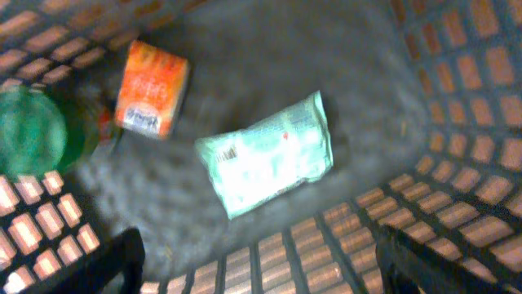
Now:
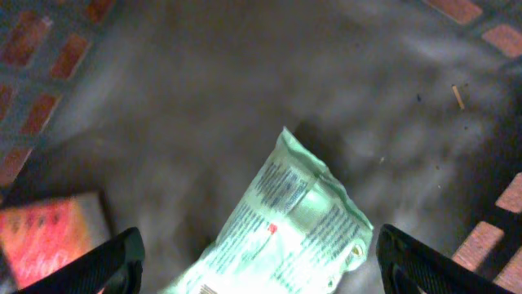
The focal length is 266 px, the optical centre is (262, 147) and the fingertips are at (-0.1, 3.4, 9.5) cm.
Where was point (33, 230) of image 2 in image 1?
[155, 63]
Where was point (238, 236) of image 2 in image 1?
[266, 130]
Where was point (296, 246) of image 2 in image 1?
[292, 152]
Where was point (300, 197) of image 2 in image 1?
[309, 127]
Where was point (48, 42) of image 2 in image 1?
out of view
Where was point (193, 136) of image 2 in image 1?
[263, 67]
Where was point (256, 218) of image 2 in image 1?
[281, 125]
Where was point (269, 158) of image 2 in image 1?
[302, 101]
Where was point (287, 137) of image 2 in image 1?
[316, 96]
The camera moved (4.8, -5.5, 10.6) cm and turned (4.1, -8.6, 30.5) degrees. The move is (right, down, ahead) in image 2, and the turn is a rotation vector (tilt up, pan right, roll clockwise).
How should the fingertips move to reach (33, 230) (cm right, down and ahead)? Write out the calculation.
Match in image 1: (155, 63)
Lens distortion: small
With the camera's turn undone = (155, 63) rotated by (-4.1, 8.6, -30.5) degrees = (178, 138)
Disparity in x = 178 − 33 = 145 px
Pixels from centre = 178 − 262 = -84 px
Depth = (focal length × move right − pixels from centre × move ahead) / disparity = (266 × 4.8 − (-84) × 10.6) / 145 = (1276.8 − (-890.4)) / 145 = 2167.2 / 145 = 14.9 cm
Right of the camera ≈ -13.0 cm
Down from the camera ≈ 4.8 cm
Offset = (right, down, depth) − fingertips = (-13.0, 4.8, 14.9) − (-0.1, 3.4, 9.5) = (-12.9, 1.4, 5.4) cm
If I closed now, would that point be between the fingertips? no
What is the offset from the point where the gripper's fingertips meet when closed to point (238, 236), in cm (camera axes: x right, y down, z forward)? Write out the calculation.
Match in image 1: (266, 130)
Lens distortion: small
With the camera's turn undone = (266, 130) rotated by (-4.1, 8.6, -30.5) degrees = (300, 138)
Disparity in y = 138 − 236 = -98 px
Pixels from centre = 138 − 147 = -9 px
Depth = (focal length × move down − pixels from centre × move ahead) / disparity = (266 × (-5.5) − (-9) × 10.6) / (-98) = (-1463 − (-95.4)) / (-98) = -1367.6 / (-98) = 14.0 cm
Right of the camera = (x − centre x) × depth / focal length = (238 − 262) × 14.0 / 266 = -1.3 cm
Down from the camera = (y − centre y) × depth / focal length = (236 − 147) × 14.0 / 266 = 4.7 cm
Offset = (right, down, depth) − fingertips = (-1.3, 4.7, 14.0) − (-0.1, 3.4, 9.5) = (-1.2, 1.3, 4.5) cm
If I closed now, would that point be between the fingertips? no
